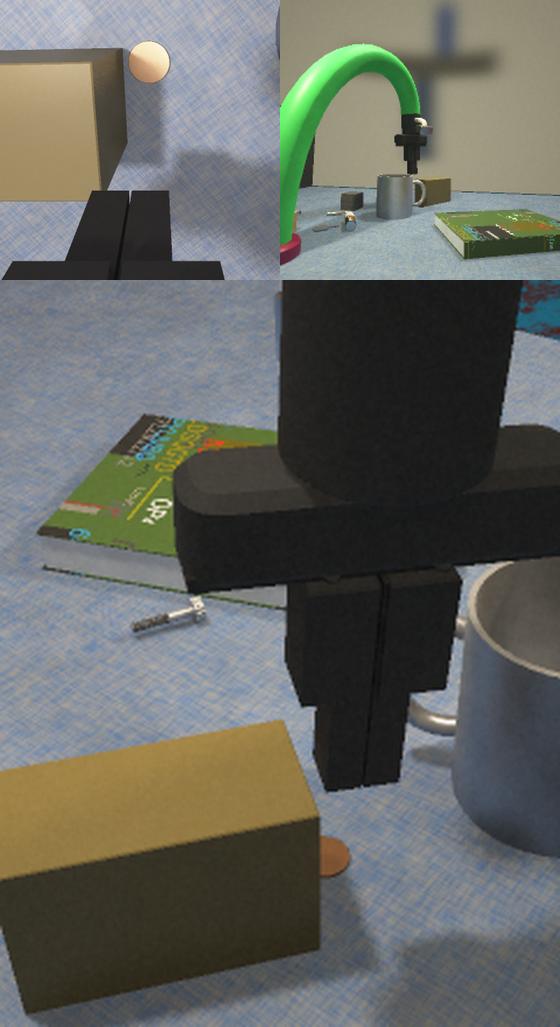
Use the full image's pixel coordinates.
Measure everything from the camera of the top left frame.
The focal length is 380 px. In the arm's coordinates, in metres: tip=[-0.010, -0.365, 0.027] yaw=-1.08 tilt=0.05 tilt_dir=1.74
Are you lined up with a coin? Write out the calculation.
Coin: at (149, 61)
Where the gripper would land: (150, 137)
Gap right in the image ~ 0.000 m
Gap up in the image ~ 0.044 m
Image right, in the arm's axes = (cos(yaw), sin(yaw)) = (cos(-1.08), sin(-1.08)) = (0.471, -0.882)
Image up, in the arm's axes = (-sin(yaw), cos(yaw)) = (0.882, 0.471)
Move = gap right * image right + gap up * image up = 0.000 * (0.471, -0.882) + 0.044 * (0.882, 0.471) = (0.039, 0.021) m
Goal = tip + move = (-0.010, -0.365) + (0.039, 0.021) = (0.029, -0.344) m
Length of the move = sqrt(0.039**2 + 0.021**2) = 0.044 m
Lined up (within 0.02 m)? 0.044 >= 0.02, so no
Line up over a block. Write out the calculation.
Block: at (17, 124)
Where the gripper would land: (150, 137)
Gap right in the image ~ -0.044 m
Gap up in the image ~ 0.029 m
Image right, in the arm's axes = (cos(yaw), sin(yaw)) = (cos(-1.08), sin(-1.08)) = (0.471, -0.882)
Image up, in the arm's axes = (-sin(yaw), cos(yaw)) = (0.882, 0.471)
Move = gap right * image right + gap up * image up = -0.044 * (0.471, -0.882) + 0.029 * (0.882, 0.471) = (0.005, 0.052) m
Goal = tip + move = (-0.010, -0.365) + (0.005, 0.052) = (-0.005, -0.313) m
Length of the move = sqrt(0.005**2 + 0.052**2) = 0.052 m
Lined up already (within 0.02 m)? 0.052 >= 0.02, so no
